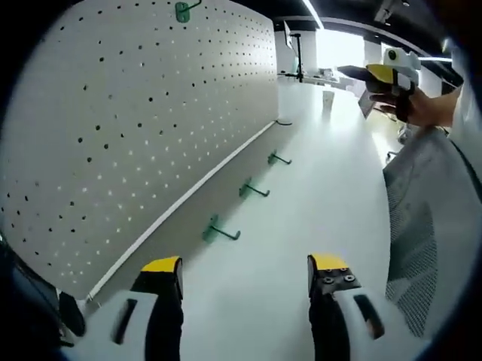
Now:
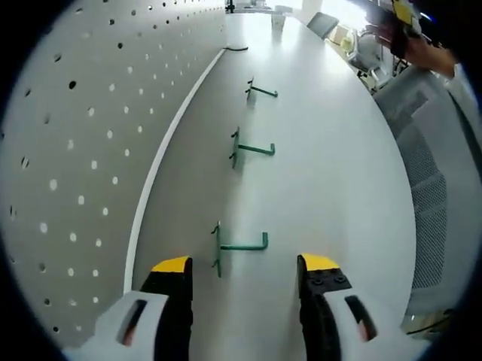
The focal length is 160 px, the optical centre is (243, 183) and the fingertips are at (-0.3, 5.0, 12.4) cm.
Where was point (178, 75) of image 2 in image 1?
[230, 137]
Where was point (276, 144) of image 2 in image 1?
[273, 192]
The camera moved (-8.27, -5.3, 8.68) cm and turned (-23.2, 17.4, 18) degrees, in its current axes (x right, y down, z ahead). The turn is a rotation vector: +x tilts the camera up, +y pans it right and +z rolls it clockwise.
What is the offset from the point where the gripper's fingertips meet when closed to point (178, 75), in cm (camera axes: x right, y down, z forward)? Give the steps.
In image 1: (230, 137)
Lens distortion: too large to triangulate
Depth by eye: about 15.4 cm
Right of the camera: about -8.1 cm
Down from the camera: about -13.6 cm
From the fingertips = (right, down, depth) - fingertips = (-8.1, -13.6, 15.4) - (-0.3, 5.0, 12.4) = (-7.8, -18.6, 3.0) cm
Would the fingertips close on that exact spot? no
